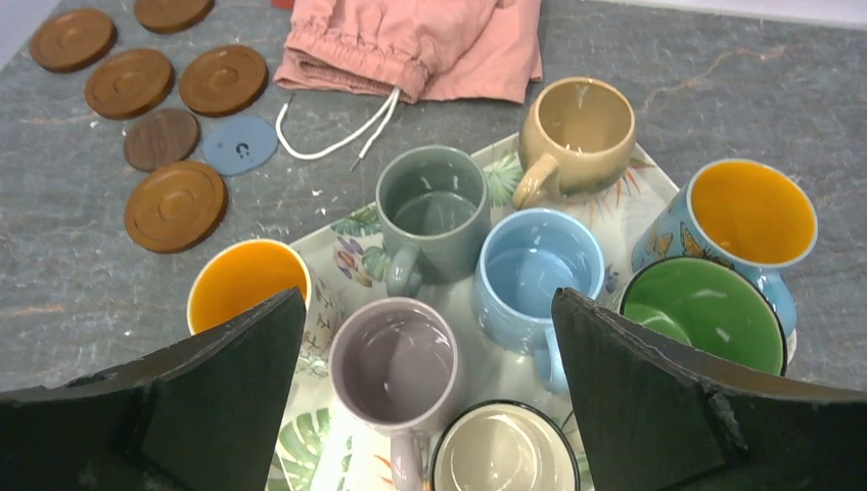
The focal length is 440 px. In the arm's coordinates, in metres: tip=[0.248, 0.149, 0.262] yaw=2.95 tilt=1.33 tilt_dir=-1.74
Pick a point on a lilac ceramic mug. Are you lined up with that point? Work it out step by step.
Lilac ceramic mug: at (399, 363)
Where the gripper would land if lowered vertically: (449, 374)
Gap right in the picture ≈ -0.047 m
Gap up in the picture ≈ 0.023 m
Picture right, in the arm's axes = (cos(yaw), sin(yaw)) = (cos(2.95), sin(2.95)) = (-0.982, 0.190)
Picture up, in the arm's axes = (-sin(yaw), cos(yaw)) = (-0.190, -0.982)
Move = gap right × picture right + gap up × picture up = -0.047 × (-0.982, 0.190) + 0.023 × (-0.190, -0.982) = (0.042, -0.032) m
Target = tip + move = (0.248, 0.149) + (0.042, -0.032) = (0.290, 0.117) m
Distance to move = √(0.042² + (-0.032)²) = 0.053 m
Lined up (within 0.02 m)? 0.053 ≥ 0.02, so no
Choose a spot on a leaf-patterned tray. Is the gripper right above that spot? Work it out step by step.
Leaf-patterned tray: at (332, 454)
Where the gripper would land if lowered vertically: (449, 374)
Gap right in the picture ≈ -0.101 m
Gap up in the picture ≈ -0.049 m
Picture right, in the arm's axes = (cos(yaw), sin(yaw)) = (cos(2.95), sin(2.95)) = (-0.982, 0.190)
Picture up, in the arm's axes = (-sin(yaw), cos(yaw)) = (-0.190, -0.982)
Move = gap right × picture right + gap up × picture up = -0.101 × (-0.982, 0.190) + (-0.049) × (-0.190, -0.982) = (0.108, 0.029) m
Target = tip + move = (0.248, 0.149) + (0.108, 0.029) = (0.356, 0.178) m
Distance to move = √(0.108² + 0.029²) = 0.112 m
Lined up (within 0.02 m)? 0.112 ≥ 0.02, so no
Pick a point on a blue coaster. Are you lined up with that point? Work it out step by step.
Blue coaster: at (239, 143)
Where the gripper would land if lowered vertically: (449, 374)
Gap right in the picture ≈ -0.242 m
Gap up in the picture ≈ 0.274 m
Picture right, in the arm's axes = (cos(yaw), sin(yaw)) = (cos(2.95), sin(2.95)) = (-0.982, 0.190)
Picture up, in the arm's axes = (-sin(yaw), cos(yaw)) = (-0.190, -0.982)
Move = gap right × picture right + gap up × picture up = -0.242 × (-0.982, 0.190) + 0.274 × (-0.190, -0.982) = (0.186, -0.315) m
Target = tip + move = (0.248, 0.149) + (0.186, -0.315) = (0.434, -0.166) m
Distance to move = √(0.186² + (-0.315)²) = 0.366 m
Lined up (within 0.02 m)? 0.366 ≥ 0.02, so no
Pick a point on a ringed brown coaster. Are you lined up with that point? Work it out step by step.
Ringed brown coaster: at (179, 199)
Where the gripper would land if lowered vertically: (449, 374)
Gap right in the picture ≈ -0.293 m
Gap up in the picture ≈ 0.200 m
Picture right, in the arm's axes = (cos(yaw), sin(yaw)) = (cos(2.95), sin(2.95)) = (-0.982, 0.190)
Picture up, in the arm's axes = (-sin(yaw), cos(yaw)) = (-0.190, -0.982)
Move = gap right × picture right + gap up × picture up = -0.293 × (-0.982, 0.190) + 0.200 × (-0.190, -0.982) = (0.250, -0.252) m
Target = tip + move = (0.248, 0.149) + (0.250, -0.252) = (0.498, -0.103) m
Distance to move = √(0.250² + (-0.252)²) = 0.355 m
Lined up (within 0.02 m)? 0.355 ≥ 0.02, so no
